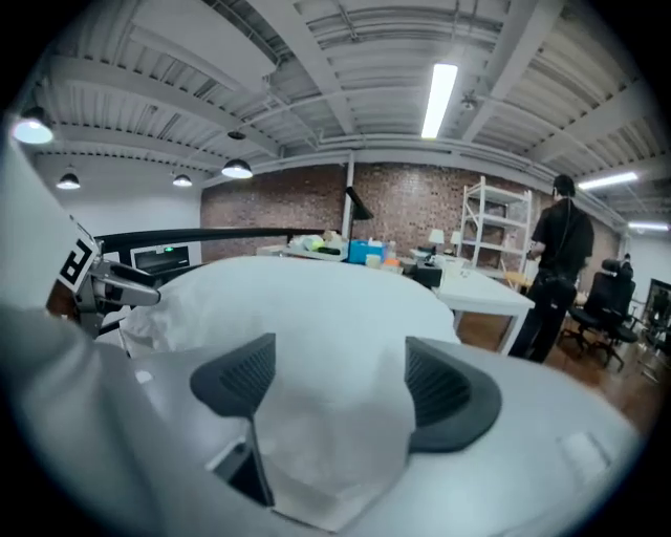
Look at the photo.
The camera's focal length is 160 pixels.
Prompt: So how far away from us is pixel (470,192) in this picture?
A: 8.7 m
B: 1.0 m
C: 2.0 m
D: 4.2 m
Response: C

Prompt: What is the distance between the camera and pixel (394,239)?
A: 1.4 m
B: 2.8 m
C: 1.9 m
Response: B

Prompt: In the actual world, pixel (394,239) is how far from pixel (338,180)?
A: 3.4 m
B: 1.6 m
Response: B

Prompt: Is pixel (437,194) nearer the camera than pixel (338,180) is?
A: Yes
B: No
Response: A

Prompt: If I'm looking through this camera, how far away is pixel (358,129)?
A: 1.2 m
B: 2.4 m
C: 0.6 m
D: 5.0 m
Response: B

